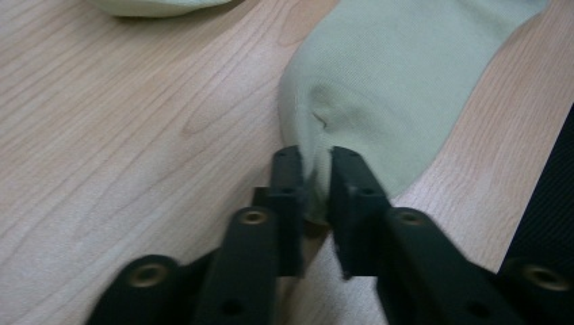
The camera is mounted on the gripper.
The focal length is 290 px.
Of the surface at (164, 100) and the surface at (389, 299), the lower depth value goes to the surface at (389, 299).
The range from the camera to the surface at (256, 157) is 11.5 cm.
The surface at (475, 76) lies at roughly 14.0 cm from the camera.
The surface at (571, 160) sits 14.0 cm from the camera.
